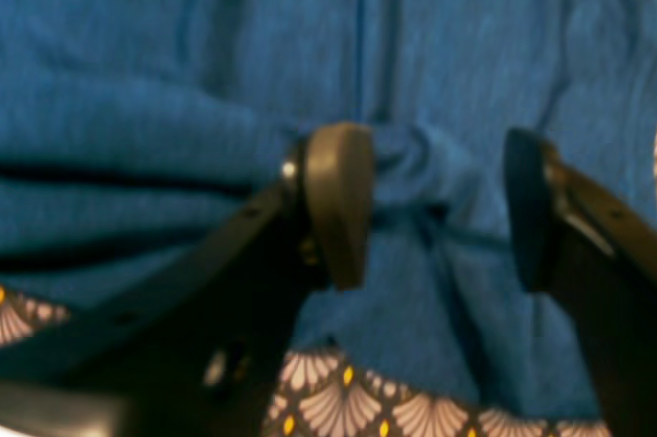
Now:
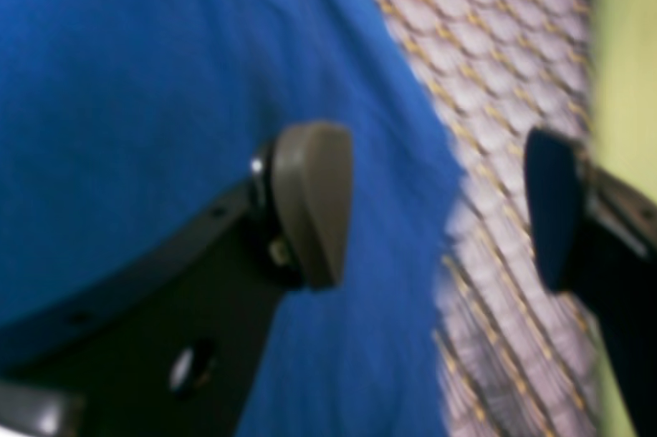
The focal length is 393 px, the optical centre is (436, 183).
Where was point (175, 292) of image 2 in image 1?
on the gripper
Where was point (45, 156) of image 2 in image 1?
hidden
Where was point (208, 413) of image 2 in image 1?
on the gripper
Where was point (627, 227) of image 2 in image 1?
on the gripper
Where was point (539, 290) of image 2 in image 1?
out of view
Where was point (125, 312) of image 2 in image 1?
on the gripper
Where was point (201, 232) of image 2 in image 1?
on the gripper
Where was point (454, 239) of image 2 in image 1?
out of view
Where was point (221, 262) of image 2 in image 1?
on the gripper
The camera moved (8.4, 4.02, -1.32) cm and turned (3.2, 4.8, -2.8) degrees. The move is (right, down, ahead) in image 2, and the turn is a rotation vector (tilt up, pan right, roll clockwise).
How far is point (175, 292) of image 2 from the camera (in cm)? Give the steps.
Match in image 1: it moves with the camera, so can't triangulate
Depth ≈ 6.0 cm
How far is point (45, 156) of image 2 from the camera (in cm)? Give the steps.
Match in image 1: hidden, so can't triangulate
Depth ≈ 16.4 cm
